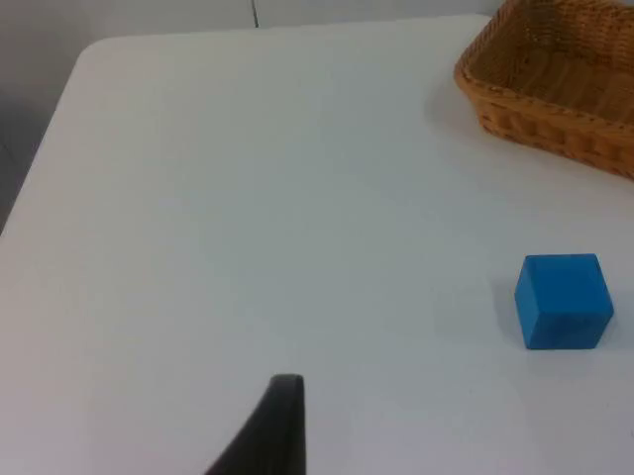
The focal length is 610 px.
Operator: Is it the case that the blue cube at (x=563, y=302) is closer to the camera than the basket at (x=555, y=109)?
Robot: yes
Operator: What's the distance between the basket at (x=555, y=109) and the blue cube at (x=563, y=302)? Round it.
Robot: about 0.19 m
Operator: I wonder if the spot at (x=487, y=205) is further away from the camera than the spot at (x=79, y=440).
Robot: yes
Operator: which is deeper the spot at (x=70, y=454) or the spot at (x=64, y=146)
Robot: the spot at (x=64, y=146)
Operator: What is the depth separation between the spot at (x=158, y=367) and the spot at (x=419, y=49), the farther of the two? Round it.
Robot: about 0.24 m
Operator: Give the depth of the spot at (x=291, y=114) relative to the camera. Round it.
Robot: about 0.64 m
